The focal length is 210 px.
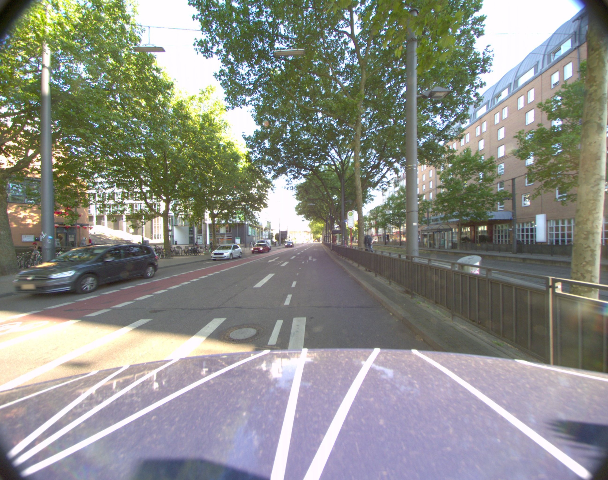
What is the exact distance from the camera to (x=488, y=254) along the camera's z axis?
17508 mm

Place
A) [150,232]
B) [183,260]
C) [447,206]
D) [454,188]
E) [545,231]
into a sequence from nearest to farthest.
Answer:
[183,260], [454,188], [447,206], [545,231], [150,232]

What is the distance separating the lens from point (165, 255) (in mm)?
19990

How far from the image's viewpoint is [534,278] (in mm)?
9054

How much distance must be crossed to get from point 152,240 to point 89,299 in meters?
62.8

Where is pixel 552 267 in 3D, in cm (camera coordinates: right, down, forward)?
(1391, 142, 1199)

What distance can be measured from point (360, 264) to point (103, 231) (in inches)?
2775

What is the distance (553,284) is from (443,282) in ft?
26.0

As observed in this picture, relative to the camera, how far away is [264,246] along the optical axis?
101ft

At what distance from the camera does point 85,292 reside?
275 inches

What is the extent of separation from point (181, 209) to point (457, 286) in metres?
34.7

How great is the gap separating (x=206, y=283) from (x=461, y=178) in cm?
2503

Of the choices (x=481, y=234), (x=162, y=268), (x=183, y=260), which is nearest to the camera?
(x=162, y=268)

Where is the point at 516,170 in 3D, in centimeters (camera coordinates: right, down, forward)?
(3037, -1029, 3074)

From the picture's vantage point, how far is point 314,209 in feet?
153

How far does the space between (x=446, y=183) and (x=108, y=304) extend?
102 feet

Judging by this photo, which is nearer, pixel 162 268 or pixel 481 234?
pixel 162 268

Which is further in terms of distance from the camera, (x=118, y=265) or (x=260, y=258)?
(x=260, y=258)

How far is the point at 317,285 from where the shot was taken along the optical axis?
310 inches

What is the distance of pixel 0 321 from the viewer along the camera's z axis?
4964 mm

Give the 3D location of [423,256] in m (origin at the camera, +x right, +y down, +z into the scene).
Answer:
(11.19, 1.37, 20.28)

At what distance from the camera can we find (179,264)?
54.0 feet

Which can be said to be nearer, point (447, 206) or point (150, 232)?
point (447, 206)
